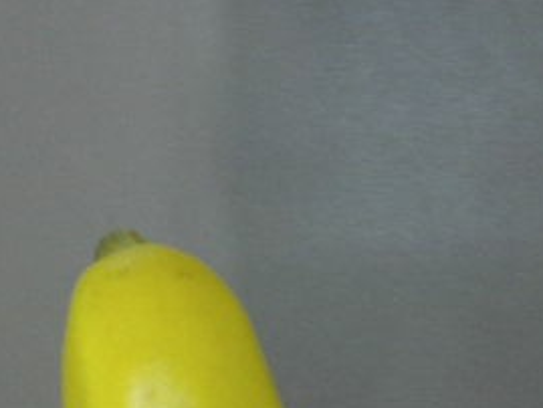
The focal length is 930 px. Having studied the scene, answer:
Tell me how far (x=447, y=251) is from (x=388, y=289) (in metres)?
0.025

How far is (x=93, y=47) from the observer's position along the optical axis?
16.01 inches

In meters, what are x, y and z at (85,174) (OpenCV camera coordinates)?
(-0.078, -0.013, 0.388)

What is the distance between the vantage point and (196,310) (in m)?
0.149

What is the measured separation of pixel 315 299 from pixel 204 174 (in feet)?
0.228

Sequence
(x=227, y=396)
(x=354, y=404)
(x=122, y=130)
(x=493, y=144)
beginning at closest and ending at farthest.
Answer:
(x=227, y=396)
(x=354, y=404)
(x=493, y=144)
(x=122, y=130)

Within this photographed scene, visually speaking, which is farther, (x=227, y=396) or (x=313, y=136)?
(x=313, y=136)

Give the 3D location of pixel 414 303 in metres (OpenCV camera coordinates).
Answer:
(0.052, 0.037, 0.346)

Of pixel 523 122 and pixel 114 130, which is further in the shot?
pixel 114 130

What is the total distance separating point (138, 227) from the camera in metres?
0.376

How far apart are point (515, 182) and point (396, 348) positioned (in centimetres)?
7.4

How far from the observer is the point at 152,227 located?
1.229 feet

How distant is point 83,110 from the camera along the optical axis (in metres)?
0.398

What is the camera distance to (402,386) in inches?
13.25

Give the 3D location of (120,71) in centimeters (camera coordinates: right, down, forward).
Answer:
(-6.5, -5.7, 40.0)

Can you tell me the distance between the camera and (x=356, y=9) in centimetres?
38.8

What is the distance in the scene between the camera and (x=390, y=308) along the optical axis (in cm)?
34.7

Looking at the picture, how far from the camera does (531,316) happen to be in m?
0.337

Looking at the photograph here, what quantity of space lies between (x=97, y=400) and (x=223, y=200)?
234 mm

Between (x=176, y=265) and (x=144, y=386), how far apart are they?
2.6 centimetres

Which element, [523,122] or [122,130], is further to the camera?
[122,130]

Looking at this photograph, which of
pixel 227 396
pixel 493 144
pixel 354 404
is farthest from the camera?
pixel 493 144

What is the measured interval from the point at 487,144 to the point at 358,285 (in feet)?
0.232
